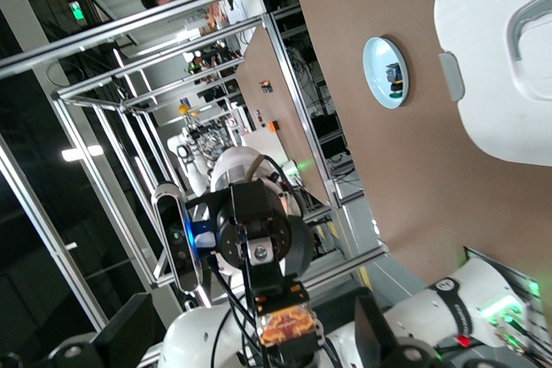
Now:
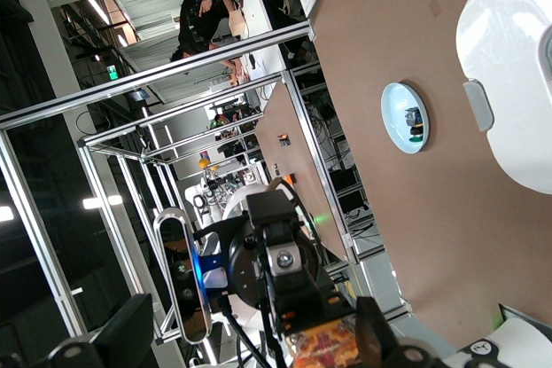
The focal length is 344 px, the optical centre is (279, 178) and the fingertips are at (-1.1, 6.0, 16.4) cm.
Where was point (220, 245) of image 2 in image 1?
[209, 213]
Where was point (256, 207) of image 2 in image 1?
[239, 204]
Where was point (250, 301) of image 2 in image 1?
[234, 264]
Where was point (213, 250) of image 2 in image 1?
[202, 216]
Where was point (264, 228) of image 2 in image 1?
[245, 224]
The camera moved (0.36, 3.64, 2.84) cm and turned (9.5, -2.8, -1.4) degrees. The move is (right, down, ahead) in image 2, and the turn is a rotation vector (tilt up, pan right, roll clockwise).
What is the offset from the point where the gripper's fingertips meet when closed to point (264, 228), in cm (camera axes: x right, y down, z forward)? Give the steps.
Same point in image 1: (245, 224)
Lens distortion: small
With the camera's turn undone = (245, 224) rotated by (-9.5, 2.8, 1.4) degrees = (259, 283)
Shift in y = 283 - 228 = 55 px
Pixels from centre = 283 - 178 = 105 px
Depth = (focal length · move down - pixels from centre · move ahead) / shift = (344 · 3.64 - 105 · 2.84) / 55 = (1252.16 - 298.2) / 55 = 953.96 / 55 = 17.3 cm
Right of the camera = (x - centre x) · depth / focal length = (264 - 279) · 17.3 / 344 = -0.8 cm
Down from the camera = (y - centre y) · depth / focal length = (228 - 178) · 17.3 / 344 = 2.5 cm
Offset = (right, down, depth) - fingertips = (-0.8, 2.5, 17.3) - (-1.1, 6.0, 16.4) = (0.3, -3.5, 0.9) cm
Is that point where the fingertips would close? no
